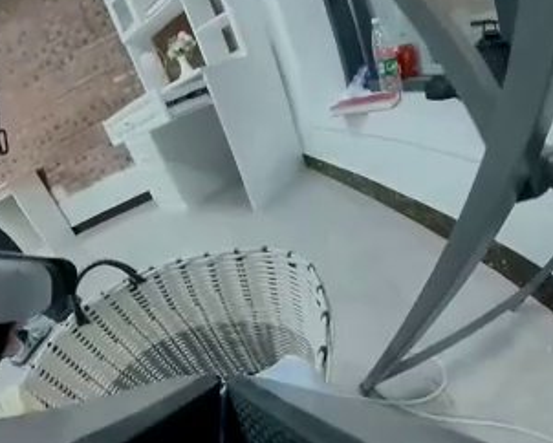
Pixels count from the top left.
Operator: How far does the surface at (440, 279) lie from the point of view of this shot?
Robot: around 201 mm
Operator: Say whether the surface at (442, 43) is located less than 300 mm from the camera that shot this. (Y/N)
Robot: Y
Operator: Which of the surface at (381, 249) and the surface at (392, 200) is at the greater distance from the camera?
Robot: the surface at (392, 200)
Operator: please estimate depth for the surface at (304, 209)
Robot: around 1332 mm
